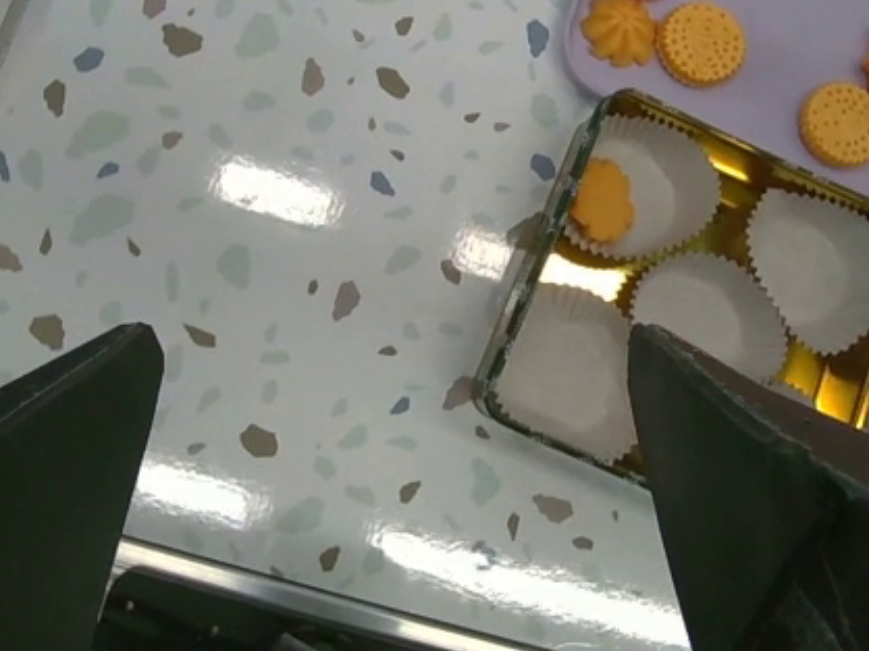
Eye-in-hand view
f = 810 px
The answer for where the small orange cookie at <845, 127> is vertically in the image relative to the lilac tray at <807, 17> is down.
For the small orange cookie to be centred across the width of the image, it must move to the left.
The way the gold tin at <840, 381> must go, vertically in the frame, to land at the small orange cookie is up.
Looking at the gripper, you'd find the gold tin at <840, 381> off to the right in this shot.
In the image, the sideways direction away from the lilac tray at <807, 17> for the gripper is left.
